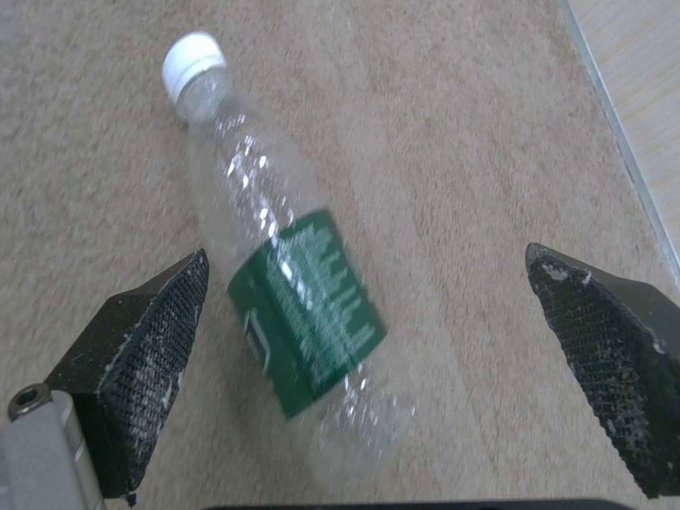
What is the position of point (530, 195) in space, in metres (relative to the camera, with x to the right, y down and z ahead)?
(0.177, -0.042, 0.358)

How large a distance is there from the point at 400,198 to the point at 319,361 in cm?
14.2

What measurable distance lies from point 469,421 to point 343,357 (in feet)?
0.447

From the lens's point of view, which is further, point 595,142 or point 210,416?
point 595,142

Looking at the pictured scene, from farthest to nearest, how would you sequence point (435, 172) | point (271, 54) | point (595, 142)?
point (595, 142) → point (435, 172) → point (271, 54)

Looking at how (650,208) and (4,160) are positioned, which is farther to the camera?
(650,208)

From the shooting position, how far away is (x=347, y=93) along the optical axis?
27.0cm

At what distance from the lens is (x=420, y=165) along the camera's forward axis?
0.291 meters

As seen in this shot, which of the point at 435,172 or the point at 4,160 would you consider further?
the point at 435,172

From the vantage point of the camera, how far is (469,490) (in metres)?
0.238

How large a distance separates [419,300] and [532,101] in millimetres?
257

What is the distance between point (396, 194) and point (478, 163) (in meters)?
0.102

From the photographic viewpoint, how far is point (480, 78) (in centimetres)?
36.5

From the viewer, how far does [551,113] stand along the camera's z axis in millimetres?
420

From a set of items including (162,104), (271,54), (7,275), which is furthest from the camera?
(271,54)

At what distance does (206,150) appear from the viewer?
7.10 inches

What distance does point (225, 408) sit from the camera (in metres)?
0.180

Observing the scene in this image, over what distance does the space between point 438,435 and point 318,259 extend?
0.428 ft

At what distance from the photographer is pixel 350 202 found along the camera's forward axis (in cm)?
24.9

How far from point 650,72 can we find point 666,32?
0.035 metres

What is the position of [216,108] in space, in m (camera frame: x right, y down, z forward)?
(-0.060, -0.053, 0.183)

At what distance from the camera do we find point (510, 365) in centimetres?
28.5

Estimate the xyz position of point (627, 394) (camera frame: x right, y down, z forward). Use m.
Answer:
(0.064, 0.023, 0.085)
